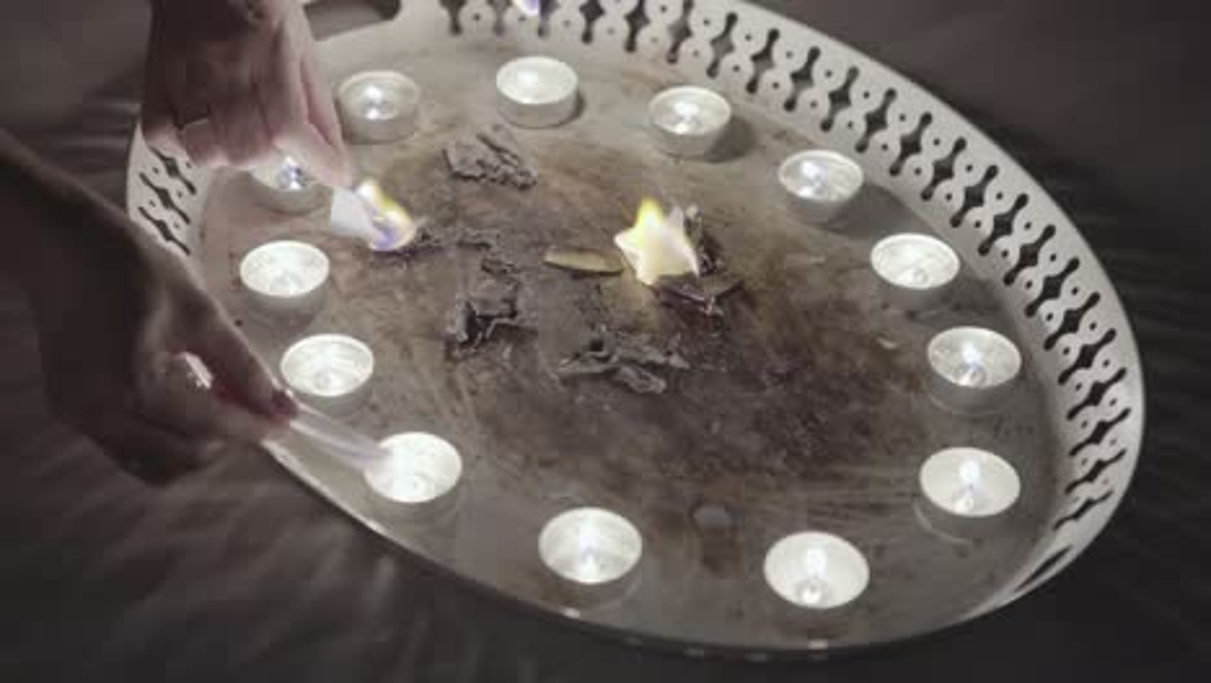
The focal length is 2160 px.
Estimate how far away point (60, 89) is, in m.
0.966
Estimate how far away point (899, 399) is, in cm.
88.5
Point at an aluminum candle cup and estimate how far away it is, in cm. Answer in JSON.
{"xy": [816, 570], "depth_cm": 81.9}
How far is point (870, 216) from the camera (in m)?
0.965
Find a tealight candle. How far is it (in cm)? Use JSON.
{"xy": [591, 547], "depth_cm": 81.8}
